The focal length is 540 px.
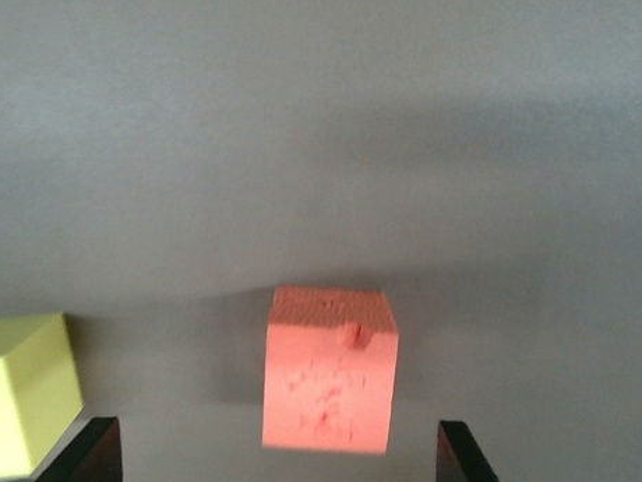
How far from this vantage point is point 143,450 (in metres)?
0.32

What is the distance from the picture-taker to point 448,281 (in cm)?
30.5

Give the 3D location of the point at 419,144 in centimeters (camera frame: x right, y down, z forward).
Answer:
(5.2, -5.1, 28.8)

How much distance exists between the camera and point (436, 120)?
286mm

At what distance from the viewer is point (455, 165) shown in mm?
291

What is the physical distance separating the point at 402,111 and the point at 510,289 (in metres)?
0.12

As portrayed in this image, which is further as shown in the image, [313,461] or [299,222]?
[313,461]

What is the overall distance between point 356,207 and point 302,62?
80mm

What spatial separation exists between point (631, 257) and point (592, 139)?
0.07m

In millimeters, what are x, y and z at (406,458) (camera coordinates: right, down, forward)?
(52, 133, 328)

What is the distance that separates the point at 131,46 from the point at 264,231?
116mm

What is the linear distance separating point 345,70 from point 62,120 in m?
0.15

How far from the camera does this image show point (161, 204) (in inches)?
11.44

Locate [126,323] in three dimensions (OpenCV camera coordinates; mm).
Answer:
(-111, 47, 304)

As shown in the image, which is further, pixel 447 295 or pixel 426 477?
pixel 426 477

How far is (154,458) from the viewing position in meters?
0.32

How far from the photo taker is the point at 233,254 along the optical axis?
0.978 ft

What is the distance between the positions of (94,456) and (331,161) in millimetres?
194

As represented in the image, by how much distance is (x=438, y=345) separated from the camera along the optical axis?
1.027 feet

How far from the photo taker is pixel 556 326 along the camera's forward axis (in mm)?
313

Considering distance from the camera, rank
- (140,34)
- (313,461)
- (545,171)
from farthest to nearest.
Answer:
(313,461) → (545,171) → (140,34)

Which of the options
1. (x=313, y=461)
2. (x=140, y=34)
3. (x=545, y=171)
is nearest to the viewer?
(x=140, y=34)

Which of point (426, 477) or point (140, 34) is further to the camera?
point (426, 477)
